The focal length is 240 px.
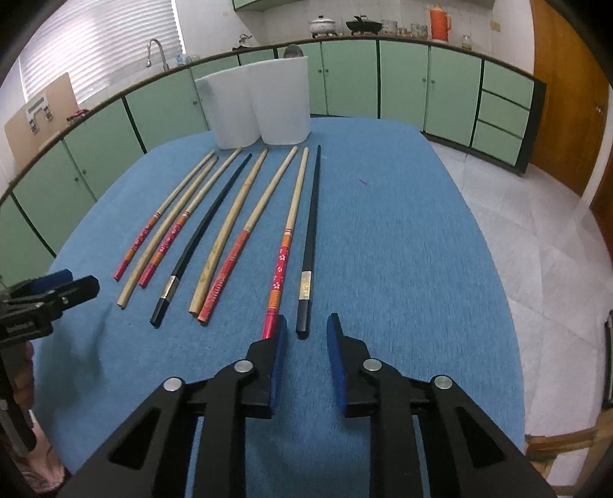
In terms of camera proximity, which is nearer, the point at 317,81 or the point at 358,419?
the point at 358,419

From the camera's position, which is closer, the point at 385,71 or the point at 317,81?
the point at 385,71

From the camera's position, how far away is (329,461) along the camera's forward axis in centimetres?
8.0

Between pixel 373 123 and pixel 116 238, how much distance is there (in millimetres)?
408

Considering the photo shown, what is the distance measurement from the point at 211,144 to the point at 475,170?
4.944 ft

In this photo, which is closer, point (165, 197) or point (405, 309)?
point (405, 309)

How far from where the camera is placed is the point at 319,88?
5.182ft

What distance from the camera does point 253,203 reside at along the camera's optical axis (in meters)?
0.21

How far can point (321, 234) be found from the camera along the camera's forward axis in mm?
174

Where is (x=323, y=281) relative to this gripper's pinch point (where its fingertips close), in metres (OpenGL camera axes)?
(0.009, 0.023, -0.018)

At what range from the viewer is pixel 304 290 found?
0.14m

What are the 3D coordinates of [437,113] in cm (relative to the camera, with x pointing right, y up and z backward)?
(90.5, 101.7, -120.5)

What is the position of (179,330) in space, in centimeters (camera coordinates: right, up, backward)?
(-8.3, -4.5, -13.4)

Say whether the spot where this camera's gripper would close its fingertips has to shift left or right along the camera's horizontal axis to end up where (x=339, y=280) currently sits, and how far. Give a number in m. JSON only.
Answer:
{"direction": "right", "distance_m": 0.019}

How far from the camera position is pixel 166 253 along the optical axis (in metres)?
0.18

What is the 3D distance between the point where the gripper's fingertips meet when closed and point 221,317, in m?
0.06

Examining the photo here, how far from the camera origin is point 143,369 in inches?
4.54

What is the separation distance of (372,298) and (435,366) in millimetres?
55

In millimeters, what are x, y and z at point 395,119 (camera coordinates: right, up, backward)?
(663, 1060, -1444)

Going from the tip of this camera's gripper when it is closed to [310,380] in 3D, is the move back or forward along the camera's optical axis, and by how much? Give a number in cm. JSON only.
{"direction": "back", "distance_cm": 2.1}

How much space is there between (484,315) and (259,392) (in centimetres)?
13.7

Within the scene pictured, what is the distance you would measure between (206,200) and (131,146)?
1369mm

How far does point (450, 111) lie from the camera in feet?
3.72

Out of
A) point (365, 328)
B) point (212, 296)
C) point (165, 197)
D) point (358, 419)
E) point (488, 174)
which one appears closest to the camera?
point (358, 419)

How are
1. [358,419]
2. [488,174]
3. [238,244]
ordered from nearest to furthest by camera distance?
[358,419] → [238,244] → [488,174]

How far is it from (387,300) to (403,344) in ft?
0.10

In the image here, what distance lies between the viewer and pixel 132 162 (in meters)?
1.05
